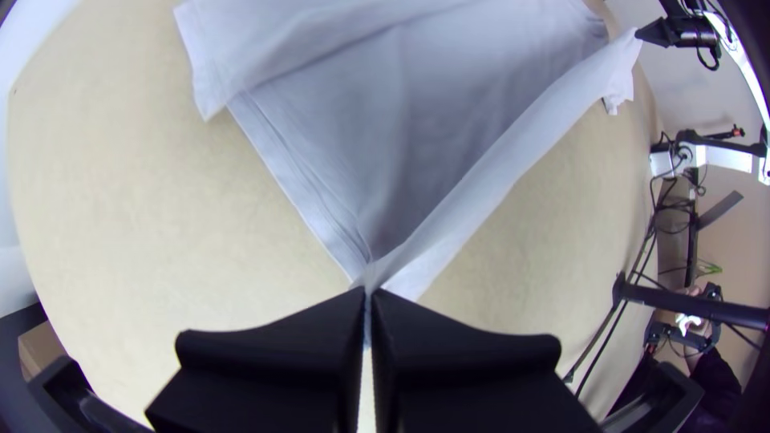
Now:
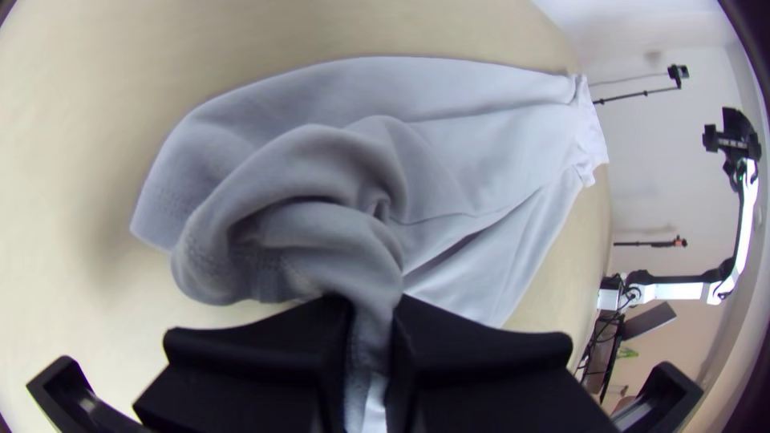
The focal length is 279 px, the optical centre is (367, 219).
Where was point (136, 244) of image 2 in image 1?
[185, 68]
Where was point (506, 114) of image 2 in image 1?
out of view
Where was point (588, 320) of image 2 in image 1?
[643, 182]
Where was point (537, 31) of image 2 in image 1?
out of view
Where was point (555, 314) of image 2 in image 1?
[572, 136]
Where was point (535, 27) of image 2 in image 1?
out of view
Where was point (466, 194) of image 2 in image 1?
[383, 10]
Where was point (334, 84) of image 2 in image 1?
out of view
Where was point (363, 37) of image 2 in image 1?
out of view
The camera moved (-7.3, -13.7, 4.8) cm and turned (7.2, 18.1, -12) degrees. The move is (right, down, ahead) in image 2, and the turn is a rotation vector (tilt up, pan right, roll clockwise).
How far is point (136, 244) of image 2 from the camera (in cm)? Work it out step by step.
Match in image 1: (185, 68)
Lens distortion: too large to triangulate
Estimated depth ≈ 7.3 cm
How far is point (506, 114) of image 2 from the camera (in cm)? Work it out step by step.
Match in image 1: out of view, so can't triangulate
Estimated depth ≈ 19.4 cm
